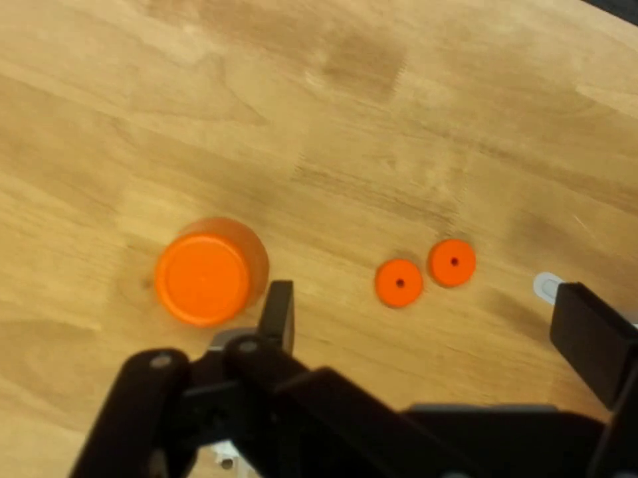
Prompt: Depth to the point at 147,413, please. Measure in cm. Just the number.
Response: 9.2

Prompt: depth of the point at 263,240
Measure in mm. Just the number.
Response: 377

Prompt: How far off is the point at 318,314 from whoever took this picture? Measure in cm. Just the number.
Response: 38.3

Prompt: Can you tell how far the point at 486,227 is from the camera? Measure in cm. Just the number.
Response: 39.5

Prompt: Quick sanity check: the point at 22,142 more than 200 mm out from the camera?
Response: yes

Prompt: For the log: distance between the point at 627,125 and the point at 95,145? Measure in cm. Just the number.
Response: 42.6

